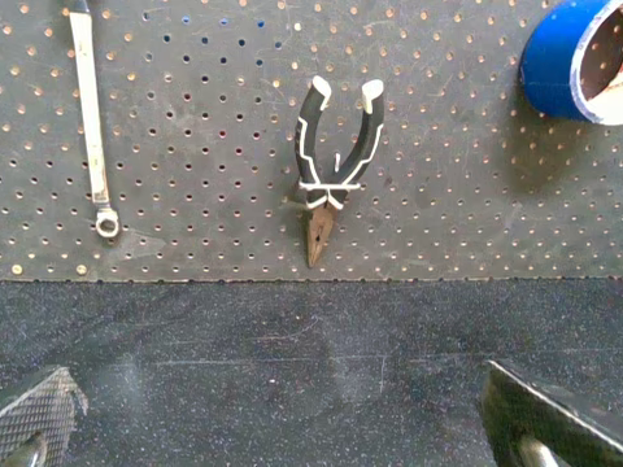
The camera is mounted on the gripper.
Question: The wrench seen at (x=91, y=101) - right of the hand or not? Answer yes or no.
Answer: no

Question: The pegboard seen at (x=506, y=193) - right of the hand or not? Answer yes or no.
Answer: yes

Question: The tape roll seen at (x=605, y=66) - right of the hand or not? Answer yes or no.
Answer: yes

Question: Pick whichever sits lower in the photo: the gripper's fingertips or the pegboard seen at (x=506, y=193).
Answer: the gripper's fingertips

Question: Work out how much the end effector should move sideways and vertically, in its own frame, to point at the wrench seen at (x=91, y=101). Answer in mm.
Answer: left 137 mm, up 26 mm

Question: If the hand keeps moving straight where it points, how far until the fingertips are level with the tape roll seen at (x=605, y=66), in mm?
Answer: 292 mm

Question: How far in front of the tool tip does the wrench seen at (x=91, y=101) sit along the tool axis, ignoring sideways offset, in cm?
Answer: 22.5 cm

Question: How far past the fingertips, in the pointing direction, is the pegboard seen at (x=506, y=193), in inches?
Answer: 11.4 in

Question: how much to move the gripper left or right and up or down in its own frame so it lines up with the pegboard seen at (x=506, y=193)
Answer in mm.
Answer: right 195 mm, down 59 mm

